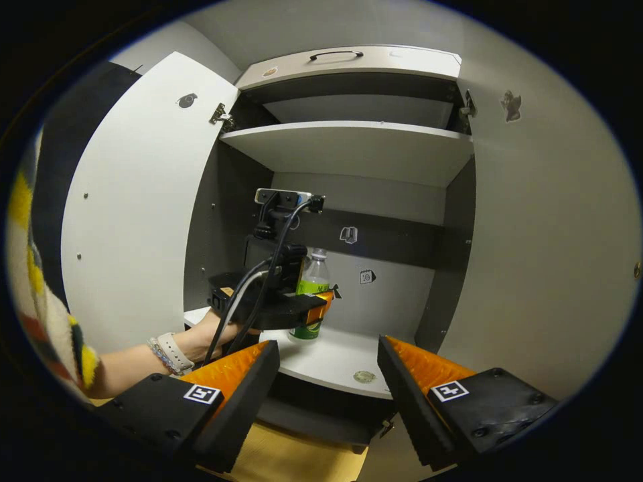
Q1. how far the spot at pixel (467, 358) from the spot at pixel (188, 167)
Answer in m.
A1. The spot at pixel (467, 358) and the spot at pixel (188, 167) are 0.539 m apart.

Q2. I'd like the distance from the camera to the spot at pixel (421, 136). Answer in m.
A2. Relative to the camera, the spot at pixel (421, 136) sits at a depth of 0.264 m.

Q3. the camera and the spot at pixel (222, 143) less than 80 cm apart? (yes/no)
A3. Yes

